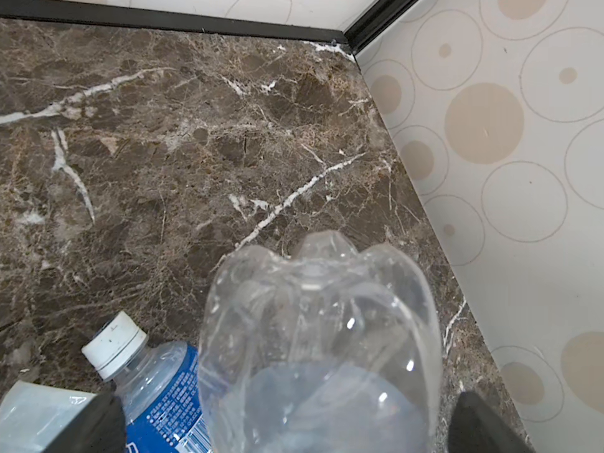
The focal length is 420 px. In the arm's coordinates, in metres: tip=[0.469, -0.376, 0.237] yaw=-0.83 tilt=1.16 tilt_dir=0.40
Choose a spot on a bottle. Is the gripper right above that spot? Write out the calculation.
Bottle: at (154, 374)
Where the gripper would land: (55, 448)
Gap right in the picture ≈ 0.032 m
Gap up in the picture ≈ 0.034 m
Picture right, in the arm's axes = (cos(yaw), sin(yaw)) = (cos(-0.83), sin(-0.83)) = (0.675, -0.738)
Picture up, in the arm's axes = (-sin(yaw), cos(yaw)) = (0.738, 0.675)
Move = gap right × picture right + gap up × picture up = 0.032 × (0.675, -0.738) + 0.034 × (0.738, 0.675) = (0.047, -0.001) m
Goal = tip + move = (0.469, -0.376) + (0.047, -0.001) = (0.516, -0.377) m
Distance to move = √(0.047² + (-0.001)²) = 0.047 m
Lined up (within 0.02 m)? 0.047 ≥ 0.02, so no
